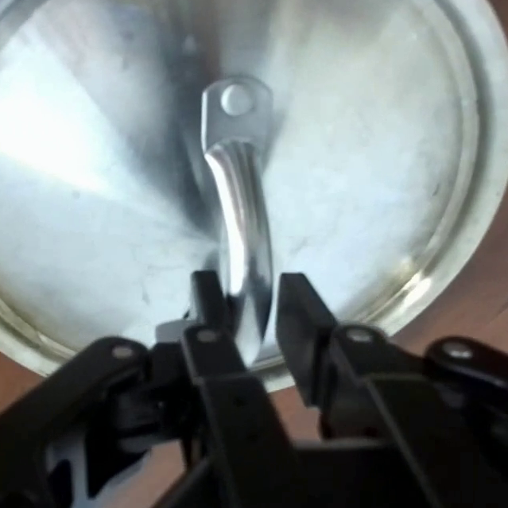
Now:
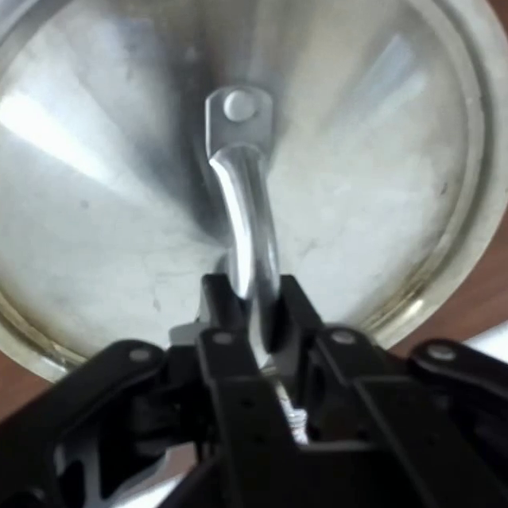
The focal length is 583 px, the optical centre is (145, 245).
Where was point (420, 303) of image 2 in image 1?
moved
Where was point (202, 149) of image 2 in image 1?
moved
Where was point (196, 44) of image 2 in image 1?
moved
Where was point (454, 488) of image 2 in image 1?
on the gripper
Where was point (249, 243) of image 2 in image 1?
moved
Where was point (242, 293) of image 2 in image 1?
moved
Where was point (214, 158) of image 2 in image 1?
moved
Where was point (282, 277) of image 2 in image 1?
moved
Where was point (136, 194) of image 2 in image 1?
moved
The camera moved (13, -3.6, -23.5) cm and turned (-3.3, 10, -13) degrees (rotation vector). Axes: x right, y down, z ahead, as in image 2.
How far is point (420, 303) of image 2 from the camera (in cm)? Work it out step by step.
Match in image 1: it moved, so can't triangulate
Depth by eye ~ 21.4 cm
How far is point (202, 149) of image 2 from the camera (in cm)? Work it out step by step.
Match in image 1: it moved, so can't triangulate
Depth by eye ~ 17.2 cm
